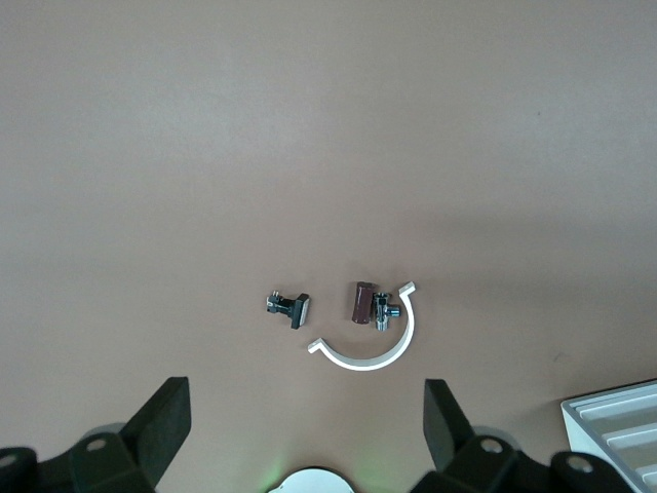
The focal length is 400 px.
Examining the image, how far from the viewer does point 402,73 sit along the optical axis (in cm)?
56.2

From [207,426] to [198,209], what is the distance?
389 mm

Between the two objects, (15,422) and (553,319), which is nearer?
(553,319)

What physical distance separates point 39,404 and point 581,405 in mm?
936

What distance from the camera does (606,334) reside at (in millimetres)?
630

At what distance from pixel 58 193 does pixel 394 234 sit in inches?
21.14

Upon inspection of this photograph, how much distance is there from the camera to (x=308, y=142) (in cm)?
59.0

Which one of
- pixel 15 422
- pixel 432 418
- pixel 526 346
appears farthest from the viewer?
pixel 15 422

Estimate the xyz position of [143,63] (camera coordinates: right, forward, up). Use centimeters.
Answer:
(-27.6, 57.8, 27.5)

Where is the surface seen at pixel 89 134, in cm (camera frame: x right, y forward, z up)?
(-37.1, 60.5, 17.9)

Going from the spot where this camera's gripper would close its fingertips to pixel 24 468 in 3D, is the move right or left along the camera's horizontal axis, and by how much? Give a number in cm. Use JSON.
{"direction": "left", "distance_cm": 6.3}

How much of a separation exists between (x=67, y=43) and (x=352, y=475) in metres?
0.84

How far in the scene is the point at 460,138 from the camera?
577mm

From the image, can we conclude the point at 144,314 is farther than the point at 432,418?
Yes

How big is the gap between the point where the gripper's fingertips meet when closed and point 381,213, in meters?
0.47

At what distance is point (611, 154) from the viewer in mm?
571

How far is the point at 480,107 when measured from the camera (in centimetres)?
56.7

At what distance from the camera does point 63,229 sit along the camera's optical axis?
0.64 meters

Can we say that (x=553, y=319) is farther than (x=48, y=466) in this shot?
Yes

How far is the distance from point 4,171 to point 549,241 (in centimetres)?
85.7

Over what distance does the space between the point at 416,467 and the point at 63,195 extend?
2.464ft

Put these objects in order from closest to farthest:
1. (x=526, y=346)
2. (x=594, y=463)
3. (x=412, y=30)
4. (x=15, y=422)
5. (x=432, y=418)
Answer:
(x=594, y=463) < (x=432, y=418) < (x=412, y=30) < (x=526, y=346) < (x=15, y=422)

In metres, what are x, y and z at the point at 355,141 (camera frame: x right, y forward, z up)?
(0.035, 0.586, 0.162)

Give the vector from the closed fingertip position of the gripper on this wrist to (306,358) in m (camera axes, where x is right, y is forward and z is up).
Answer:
(-0.032, 0.503, -0.119)

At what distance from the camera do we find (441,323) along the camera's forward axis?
2.101 feet

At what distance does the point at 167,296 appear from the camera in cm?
65.6

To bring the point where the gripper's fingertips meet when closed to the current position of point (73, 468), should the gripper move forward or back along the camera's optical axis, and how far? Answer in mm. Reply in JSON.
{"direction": "back", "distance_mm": 68}
